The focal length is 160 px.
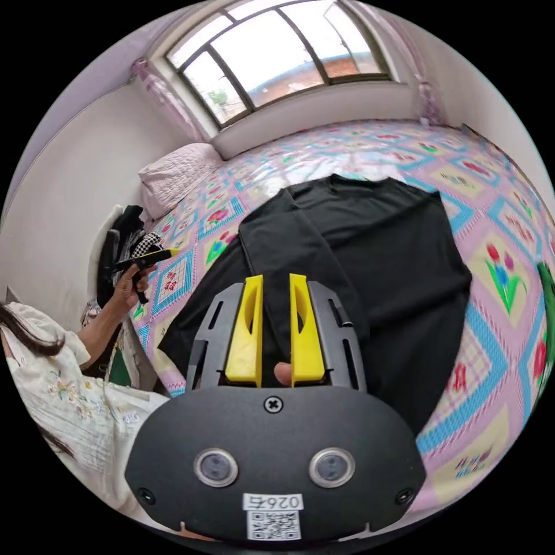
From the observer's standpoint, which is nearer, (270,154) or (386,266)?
(386,266)

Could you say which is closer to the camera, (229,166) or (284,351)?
(284,351)

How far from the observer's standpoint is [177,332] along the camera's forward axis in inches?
15.58

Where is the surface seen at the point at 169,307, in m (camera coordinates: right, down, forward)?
(-0.387, 0.095, 0.506)

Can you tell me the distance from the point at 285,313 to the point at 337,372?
0.736ft

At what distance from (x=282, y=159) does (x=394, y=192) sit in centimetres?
76.7

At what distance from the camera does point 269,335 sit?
0.915 feet

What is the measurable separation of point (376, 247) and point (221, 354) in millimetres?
339

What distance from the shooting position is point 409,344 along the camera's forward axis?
0.183 m

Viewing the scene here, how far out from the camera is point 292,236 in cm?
38.5

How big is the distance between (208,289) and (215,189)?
0.979 meters

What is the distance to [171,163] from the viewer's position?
1281 millimetres

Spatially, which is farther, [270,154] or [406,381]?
[270,154]

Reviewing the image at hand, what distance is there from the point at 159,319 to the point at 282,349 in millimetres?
515

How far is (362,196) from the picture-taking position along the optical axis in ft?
1.295

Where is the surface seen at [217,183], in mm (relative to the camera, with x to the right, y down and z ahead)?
(-480, -794, 1132)

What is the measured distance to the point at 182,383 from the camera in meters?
0.324

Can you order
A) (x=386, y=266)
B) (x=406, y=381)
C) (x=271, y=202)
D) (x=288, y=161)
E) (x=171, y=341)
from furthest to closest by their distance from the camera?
(x=288, y=161) > (x=271, y=202) > (x=171, y=341) > (x=386, y=266) > (x=406, y=381)

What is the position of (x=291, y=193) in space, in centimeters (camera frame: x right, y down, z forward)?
(5.4, -31.7, 53.4)

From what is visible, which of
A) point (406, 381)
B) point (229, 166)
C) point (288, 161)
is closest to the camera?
point (406, 381)

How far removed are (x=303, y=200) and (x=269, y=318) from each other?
401 mm

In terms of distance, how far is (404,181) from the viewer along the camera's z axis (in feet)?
1.184

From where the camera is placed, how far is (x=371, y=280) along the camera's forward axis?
26.5cm
